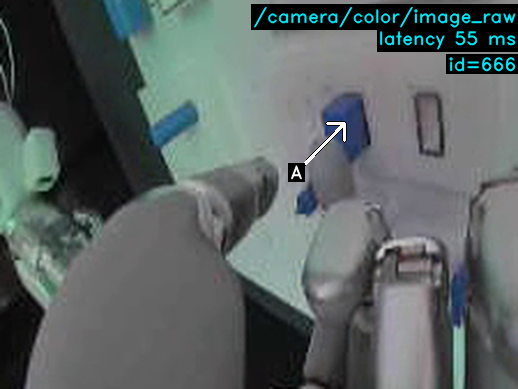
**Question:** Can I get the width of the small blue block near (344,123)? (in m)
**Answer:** 0.027

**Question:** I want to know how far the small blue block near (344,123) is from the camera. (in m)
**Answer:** 0.132

